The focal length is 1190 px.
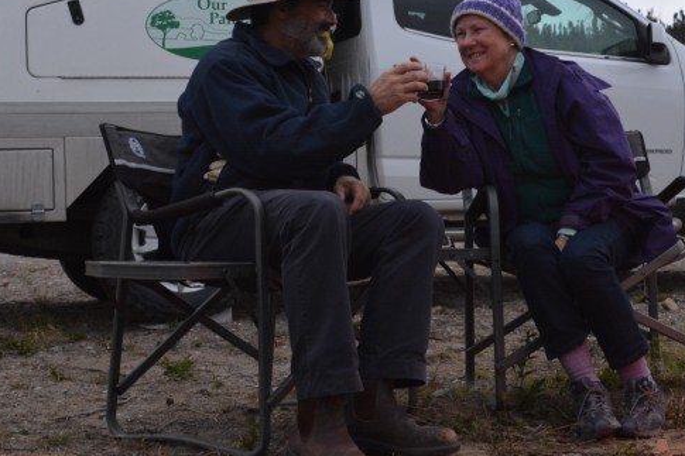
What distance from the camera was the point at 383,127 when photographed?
19.8ft

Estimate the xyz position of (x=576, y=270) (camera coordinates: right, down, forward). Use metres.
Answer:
(0.69, 0.12, 3.49)

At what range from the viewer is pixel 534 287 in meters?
3.59

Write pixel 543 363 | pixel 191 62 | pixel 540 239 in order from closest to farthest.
1. pixel 540 239
2. pixel 543 363
3. pixel 191 62

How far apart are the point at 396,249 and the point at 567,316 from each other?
677 millimetres

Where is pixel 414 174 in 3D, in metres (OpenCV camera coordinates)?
(0.37, -0.27, 6.06)

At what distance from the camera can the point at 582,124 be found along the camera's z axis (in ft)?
11.9

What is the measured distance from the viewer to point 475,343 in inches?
158

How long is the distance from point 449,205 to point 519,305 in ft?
2.46

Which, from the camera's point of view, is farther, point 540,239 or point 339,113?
point 540,239

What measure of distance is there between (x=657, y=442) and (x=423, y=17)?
3263mm

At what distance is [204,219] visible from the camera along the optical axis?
335 centimetres

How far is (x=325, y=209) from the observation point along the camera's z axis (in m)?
3.02

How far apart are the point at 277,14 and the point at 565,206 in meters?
1.08

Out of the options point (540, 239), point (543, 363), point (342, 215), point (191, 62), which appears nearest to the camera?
point (342, 215)

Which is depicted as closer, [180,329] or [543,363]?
[180,329]

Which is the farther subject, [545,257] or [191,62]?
[191,62]

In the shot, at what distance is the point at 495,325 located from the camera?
12.0 ft

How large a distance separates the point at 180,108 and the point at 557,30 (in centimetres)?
342

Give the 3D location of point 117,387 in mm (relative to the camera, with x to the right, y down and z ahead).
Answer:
(-647, 458, 3496)

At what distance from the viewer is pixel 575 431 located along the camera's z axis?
3496 millimetres

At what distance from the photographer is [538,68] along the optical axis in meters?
3.73

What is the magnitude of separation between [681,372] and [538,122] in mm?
1059
